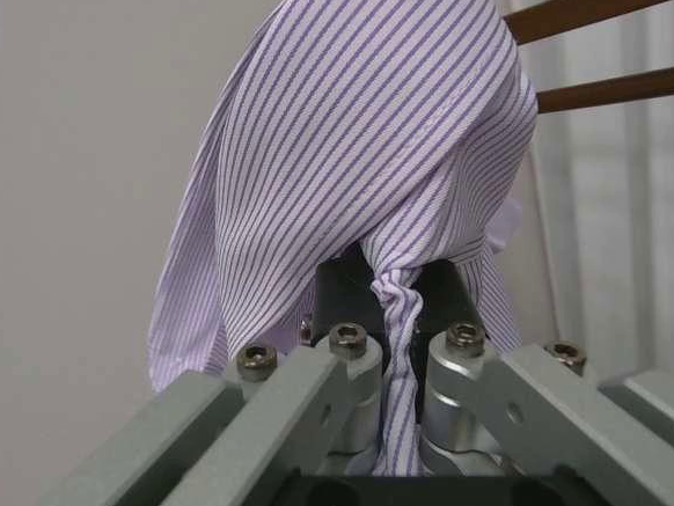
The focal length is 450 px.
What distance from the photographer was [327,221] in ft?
0.566

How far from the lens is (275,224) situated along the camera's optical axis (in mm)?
178

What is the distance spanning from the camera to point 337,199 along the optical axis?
0.169 metres

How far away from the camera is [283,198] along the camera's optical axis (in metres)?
0.175

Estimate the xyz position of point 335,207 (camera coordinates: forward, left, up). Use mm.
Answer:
(170, 1, 17)

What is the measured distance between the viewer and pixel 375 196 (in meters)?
0.163

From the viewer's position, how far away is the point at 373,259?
0.169m

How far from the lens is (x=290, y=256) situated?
0.594 ft

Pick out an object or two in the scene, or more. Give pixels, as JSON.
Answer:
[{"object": "shirt", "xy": [360, 129]}]

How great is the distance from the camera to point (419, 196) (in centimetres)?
16.1
